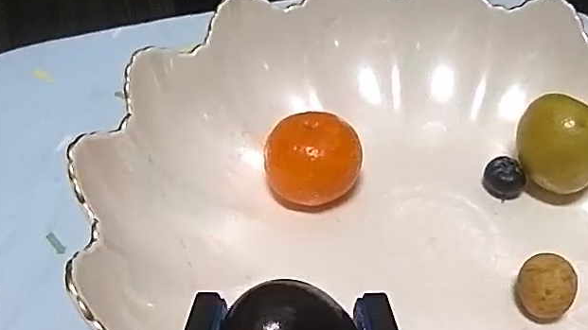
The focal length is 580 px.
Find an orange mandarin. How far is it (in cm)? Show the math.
Position in the image: (311, 160)
Edges: (263, 161), (362, 161)
Size in the image = 362 - 263 = 99 px
Real size ≈ 4.4 cm
Distance from the camera = focal length * real size / size in the image = 580 * 4.4 / 99 = 25.8 cm
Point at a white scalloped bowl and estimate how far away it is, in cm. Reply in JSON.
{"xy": [201, 85], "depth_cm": 27.8}
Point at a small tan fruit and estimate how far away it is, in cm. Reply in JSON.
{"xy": [547, 287], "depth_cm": 21.3}
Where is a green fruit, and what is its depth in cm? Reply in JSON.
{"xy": [562, 145], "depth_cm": 24.7}
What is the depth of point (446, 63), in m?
0.310
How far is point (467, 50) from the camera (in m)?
0.307
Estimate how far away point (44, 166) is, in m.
0.301
